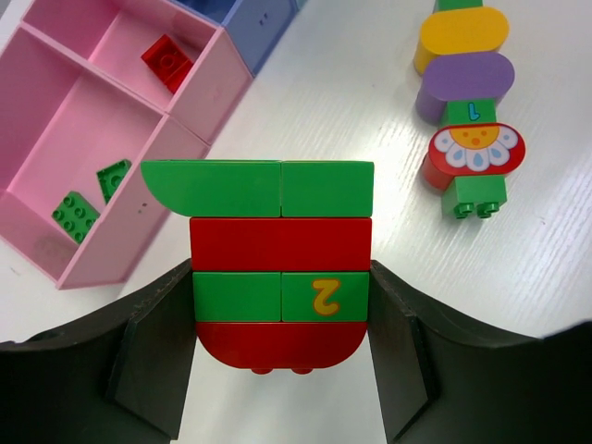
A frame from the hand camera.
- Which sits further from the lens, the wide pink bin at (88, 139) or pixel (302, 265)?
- the wide pink bin at (88, 139)
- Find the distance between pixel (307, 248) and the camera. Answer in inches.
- 5 inches
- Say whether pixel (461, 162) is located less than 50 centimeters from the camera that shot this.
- yes
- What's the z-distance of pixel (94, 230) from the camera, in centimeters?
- 26 centimeters
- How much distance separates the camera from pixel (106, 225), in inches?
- 10 inches
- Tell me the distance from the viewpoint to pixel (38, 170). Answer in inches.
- 14 inches
